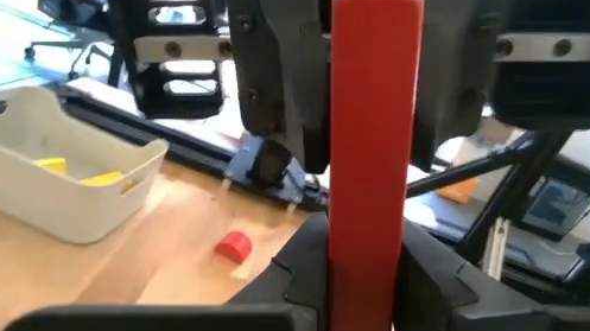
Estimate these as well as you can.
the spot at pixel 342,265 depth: 3.3 inches
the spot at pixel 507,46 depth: 5.6 inches
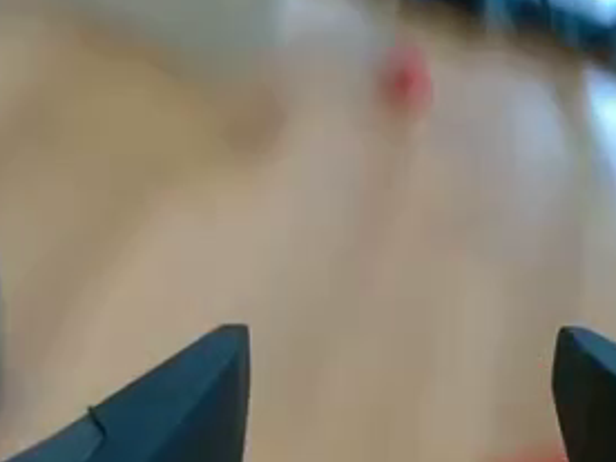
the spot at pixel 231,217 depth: 19.7 inches
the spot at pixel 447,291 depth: 19.4 inches
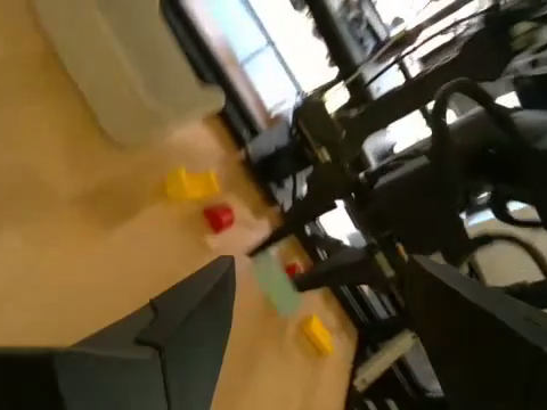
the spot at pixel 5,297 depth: 11.0 inches
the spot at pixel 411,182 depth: 9.8 inches
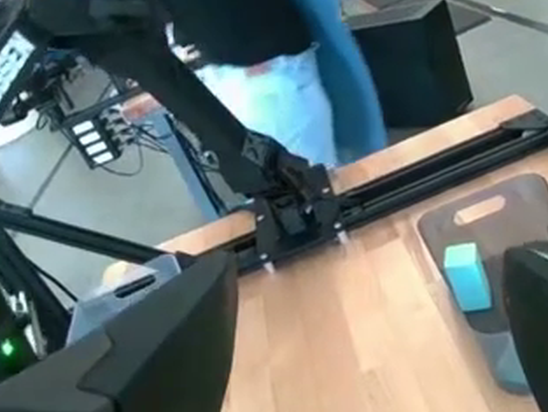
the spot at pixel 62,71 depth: 79.7 inches
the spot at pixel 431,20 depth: 96.0 inches
